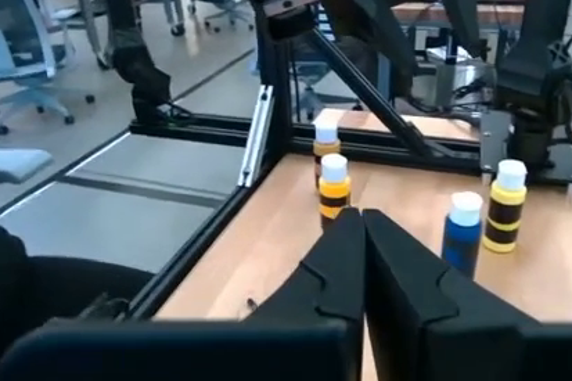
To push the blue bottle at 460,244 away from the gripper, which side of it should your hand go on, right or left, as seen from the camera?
Left
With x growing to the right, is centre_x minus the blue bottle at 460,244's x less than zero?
Yes
